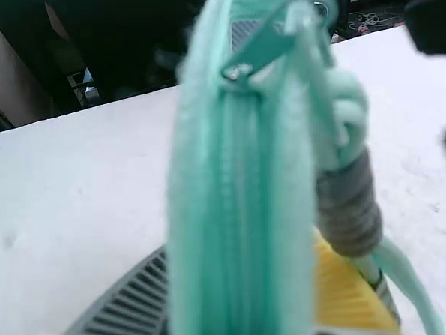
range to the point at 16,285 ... 278 millimetres
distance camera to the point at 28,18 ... 1216 millimetres
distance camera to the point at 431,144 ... 339 millimetres
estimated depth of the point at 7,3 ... 1143 millimetres
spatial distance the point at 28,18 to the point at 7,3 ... 83 millimetres
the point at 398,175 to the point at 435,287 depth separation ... 79 millimetres
